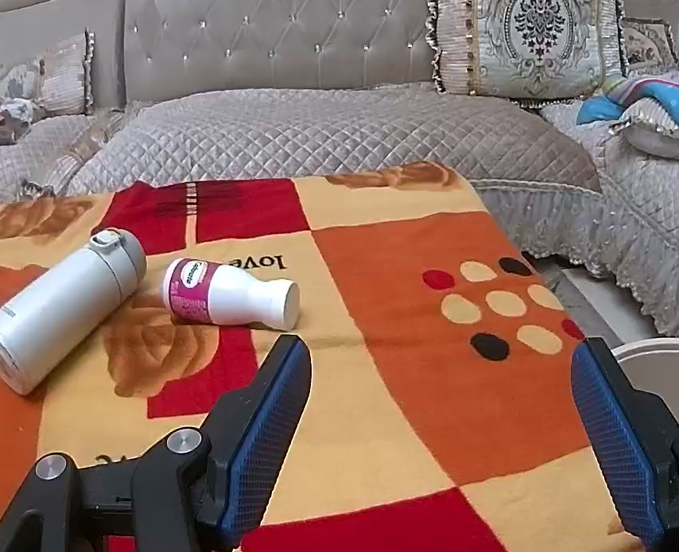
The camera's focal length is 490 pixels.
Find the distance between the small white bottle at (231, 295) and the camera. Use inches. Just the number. 14.5
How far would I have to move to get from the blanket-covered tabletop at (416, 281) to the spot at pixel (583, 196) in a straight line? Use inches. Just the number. 36.1
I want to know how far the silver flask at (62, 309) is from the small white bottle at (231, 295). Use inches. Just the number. 5.6
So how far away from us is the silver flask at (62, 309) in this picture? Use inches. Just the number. 13.4
